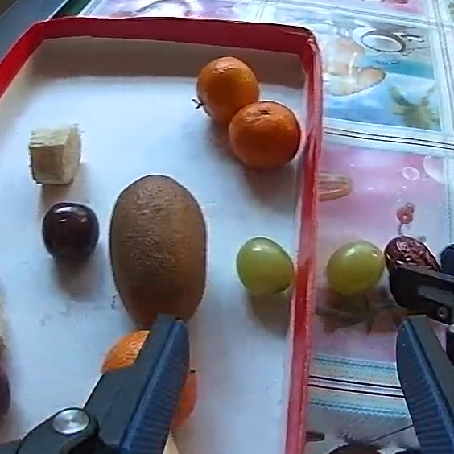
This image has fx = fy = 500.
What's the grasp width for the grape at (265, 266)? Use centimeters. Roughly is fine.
2 centimeters
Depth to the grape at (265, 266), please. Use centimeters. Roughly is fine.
20 centimeters
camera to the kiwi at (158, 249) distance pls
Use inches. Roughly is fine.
7 inches
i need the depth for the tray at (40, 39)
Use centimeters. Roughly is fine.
30 centimeters
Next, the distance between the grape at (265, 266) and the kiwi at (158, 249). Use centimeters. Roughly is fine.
5 centimeters
